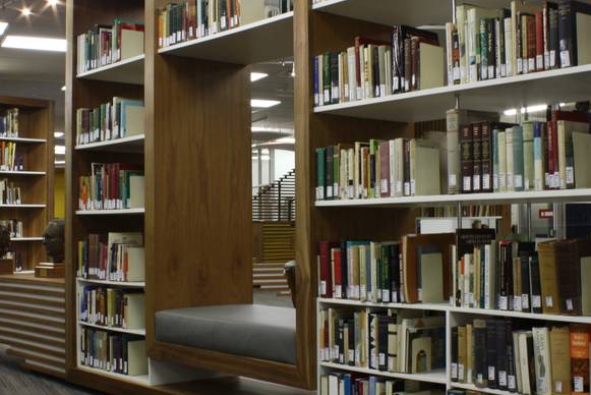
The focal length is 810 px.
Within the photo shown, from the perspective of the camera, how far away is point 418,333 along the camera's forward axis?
3538 mm

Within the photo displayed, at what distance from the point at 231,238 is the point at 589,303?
8.43 ft

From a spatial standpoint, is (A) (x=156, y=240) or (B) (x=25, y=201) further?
(B) (x=25, y=201)

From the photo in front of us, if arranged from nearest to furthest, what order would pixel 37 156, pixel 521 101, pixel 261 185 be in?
pixel 521 101 < pixel 37 156 < pixel 261 185

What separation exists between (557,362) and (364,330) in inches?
35.5

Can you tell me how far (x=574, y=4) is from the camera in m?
3.08

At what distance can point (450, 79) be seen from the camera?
3.44m

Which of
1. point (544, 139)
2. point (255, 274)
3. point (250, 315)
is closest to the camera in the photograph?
point (544, 139)

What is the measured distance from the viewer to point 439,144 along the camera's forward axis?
368 centimetres

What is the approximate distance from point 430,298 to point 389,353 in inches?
11.8

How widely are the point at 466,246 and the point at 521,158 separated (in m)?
0.43

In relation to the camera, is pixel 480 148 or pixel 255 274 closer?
pixel 480 148

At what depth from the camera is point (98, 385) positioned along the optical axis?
526 centimetres

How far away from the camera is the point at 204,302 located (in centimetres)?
505

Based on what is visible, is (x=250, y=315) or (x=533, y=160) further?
(x=250, y=315)

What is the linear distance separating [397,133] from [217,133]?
4.24ft

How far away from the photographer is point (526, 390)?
3.10 meters

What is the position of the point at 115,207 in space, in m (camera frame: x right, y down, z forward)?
(-1.19, 0.06, 5.33)

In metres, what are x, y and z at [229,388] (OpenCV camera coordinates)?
(-0.39, 1.13, 4.82)

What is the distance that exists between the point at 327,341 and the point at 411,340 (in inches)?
18.5

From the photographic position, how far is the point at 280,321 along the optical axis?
4315mm

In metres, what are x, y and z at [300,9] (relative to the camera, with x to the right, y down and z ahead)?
(0.02, -0.91, 3.94)

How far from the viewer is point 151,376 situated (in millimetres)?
4875
